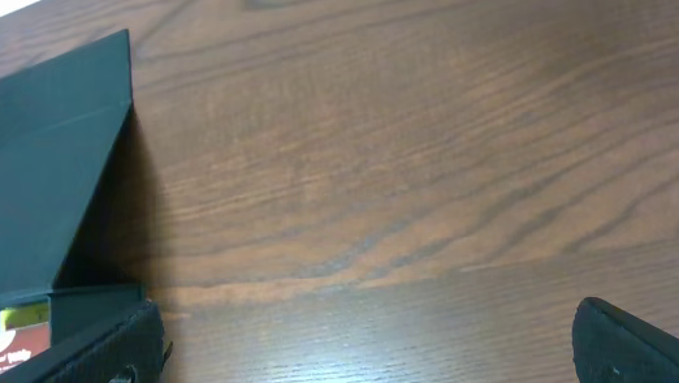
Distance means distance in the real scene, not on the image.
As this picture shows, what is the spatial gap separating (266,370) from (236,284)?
6.8cm

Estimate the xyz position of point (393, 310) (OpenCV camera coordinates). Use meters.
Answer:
(0.038, 0.082, 0.294)

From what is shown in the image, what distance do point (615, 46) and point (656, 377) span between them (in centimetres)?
27.4

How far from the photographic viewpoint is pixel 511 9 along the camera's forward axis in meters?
0.293

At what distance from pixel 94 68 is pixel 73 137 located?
0.074 meters

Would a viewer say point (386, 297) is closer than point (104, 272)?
Yes

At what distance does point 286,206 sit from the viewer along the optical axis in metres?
0.332

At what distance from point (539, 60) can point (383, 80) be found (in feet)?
0.366

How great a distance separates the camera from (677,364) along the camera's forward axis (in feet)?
0.204

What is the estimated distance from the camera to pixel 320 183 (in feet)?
1.067

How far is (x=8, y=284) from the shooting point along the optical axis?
1.024 ft

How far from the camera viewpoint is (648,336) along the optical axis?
0.230 ft

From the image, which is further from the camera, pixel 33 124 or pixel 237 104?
pixel 33 124

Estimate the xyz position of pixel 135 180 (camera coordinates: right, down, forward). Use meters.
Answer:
(-0.181, -0.010, 0.385)

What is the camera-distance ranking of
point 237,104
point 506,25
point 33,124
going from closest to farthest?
point 506,25 < point 237,104 < point 33,124

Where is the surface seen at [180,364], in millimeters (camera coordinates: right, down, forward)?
(-126, 137, 345)

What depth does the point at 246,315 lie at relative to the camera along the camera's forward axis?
0.331 metres

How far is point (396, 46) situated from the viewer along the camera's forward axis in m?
0.319

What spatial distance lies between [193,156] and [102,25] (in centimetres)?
18.6

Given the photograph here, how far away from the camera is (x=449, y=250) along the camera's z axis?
287 mm

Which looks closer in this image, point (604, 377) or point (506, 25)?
point (604, 377)

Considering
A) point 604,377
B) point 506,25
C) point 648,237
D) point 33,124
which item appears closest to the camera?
point 604,377

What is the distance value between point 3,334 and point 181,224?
0.132 meters
